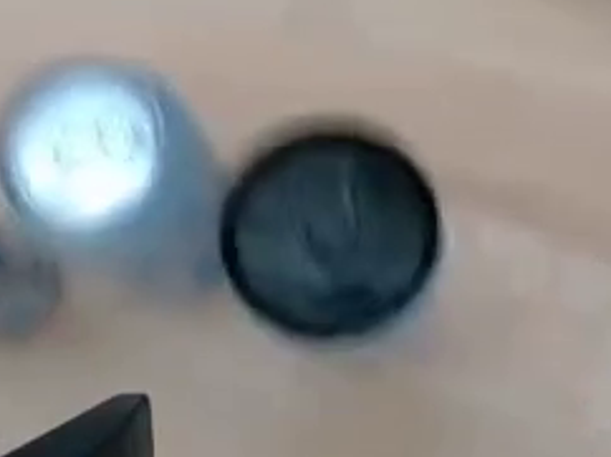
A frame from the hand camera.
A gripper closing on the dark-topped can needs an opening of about 5.1 cm.
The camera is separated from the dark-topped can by 19.0 cm.
